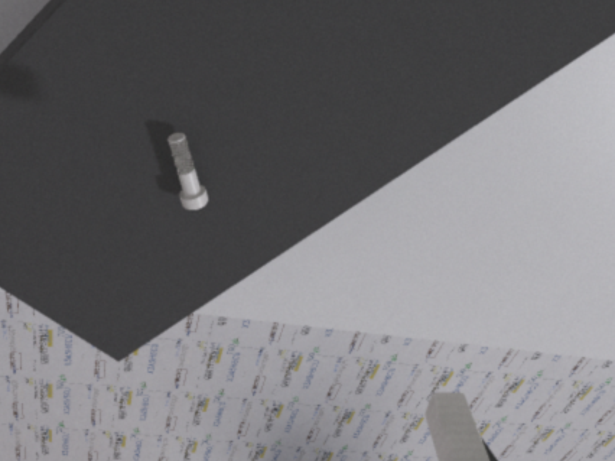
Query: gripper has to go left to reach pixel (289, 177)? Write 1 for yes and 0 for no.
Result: 0
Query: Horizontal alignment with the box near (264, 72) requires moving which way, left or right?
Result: right
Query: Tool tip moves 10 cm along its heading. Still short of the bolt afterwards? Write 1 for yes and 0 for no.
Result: 0
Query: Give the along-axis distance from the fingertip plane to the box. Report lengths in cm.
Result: around 7.3 cm
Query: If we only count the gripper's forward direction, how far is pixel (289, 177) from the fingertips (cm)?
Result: around 7.3 cm
